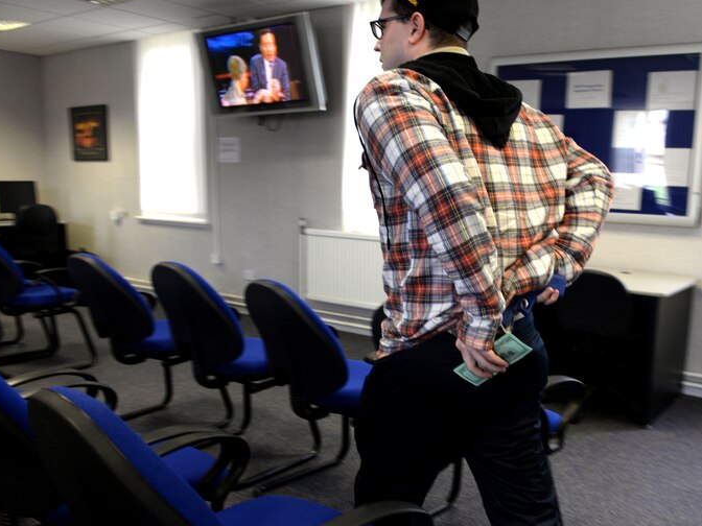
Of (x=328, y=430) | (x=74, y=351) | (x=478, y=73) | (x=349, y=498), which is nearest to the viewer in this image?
(x=478, y=73)

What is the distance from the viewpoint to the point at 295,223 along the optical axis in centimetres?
491

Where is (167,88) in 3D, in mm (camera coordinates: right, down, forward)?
(-1713, -1636, 5663)

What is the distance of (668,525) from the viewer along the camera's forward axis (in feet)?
6.70

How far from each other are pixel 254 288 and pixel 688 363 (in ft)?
8.61

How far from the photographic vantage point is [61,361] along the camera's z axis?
3912mm

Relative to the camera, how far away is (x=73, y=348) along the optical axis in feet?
13.9

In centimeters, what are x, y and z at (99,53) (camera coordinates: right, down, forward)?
(-257, -215, 622)

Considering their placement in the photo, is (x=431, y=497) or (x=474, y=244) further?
(x=431, y=497)

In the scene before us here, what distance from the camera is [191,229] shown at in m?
5.66

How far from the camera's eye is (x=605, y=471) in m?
2.44

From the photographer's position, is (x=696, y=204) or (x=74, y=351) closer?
(x=696, y=204)

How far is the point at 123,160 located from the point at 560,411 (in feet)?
16.1

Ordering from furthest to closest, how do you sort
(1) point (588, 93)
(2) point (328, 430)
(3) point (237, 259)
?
(3) point (237, 259), (1) point (588, 93), (2) point (328, 430)

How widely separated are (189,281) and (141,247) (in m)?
4.19

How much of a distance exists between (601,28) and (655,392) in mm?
2025

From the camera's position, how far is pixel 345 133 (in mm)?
4558

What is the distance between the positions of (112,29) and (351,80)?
2477 millimetres

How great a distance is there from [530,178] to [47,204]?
23.0ft

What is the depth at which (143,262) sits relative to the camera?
6.12m

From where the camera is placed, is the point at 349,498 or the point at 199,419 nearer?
the point at 349,498

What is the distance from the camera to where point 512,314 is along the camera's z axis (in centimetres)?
107

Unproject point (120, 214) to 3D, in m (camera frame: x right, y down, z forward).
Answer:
(-2.37, -0.50, 6.24)
